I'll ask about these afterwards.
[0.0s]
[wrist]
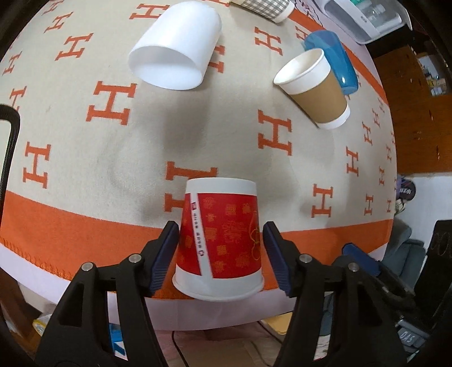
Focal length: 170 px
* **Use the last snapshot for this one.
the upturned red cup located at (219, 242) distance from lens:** 10.0 centimeters
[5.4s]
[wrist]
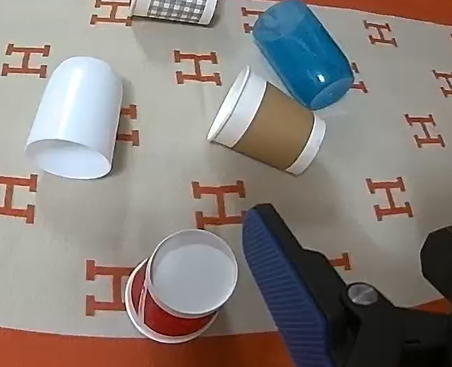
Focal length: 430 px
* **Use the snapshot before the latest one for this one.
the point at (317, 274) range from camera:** 6.3 centimeters
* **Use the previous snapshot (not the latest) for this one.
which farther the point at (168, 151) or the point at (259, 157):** The point at (259, 157)
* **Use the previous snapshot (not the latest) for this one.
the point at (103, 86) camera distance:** 12.7 centimeters
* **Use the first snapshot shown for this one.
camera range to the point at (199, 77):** 12.5 centimeters
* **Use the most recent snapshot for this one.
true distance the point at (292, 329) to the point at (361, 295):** 1.8 centimeters
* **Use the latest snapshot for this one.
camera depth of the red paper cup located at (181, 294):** 24.9 centimeters
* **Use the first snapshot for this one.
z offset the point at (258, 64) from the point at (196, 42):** 7.8 centimeters
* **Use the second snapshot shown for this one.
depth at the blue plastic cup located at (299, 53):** 41.0 centimeters
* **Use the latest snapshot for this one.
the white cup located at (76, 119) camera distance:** 30.4 centimeters
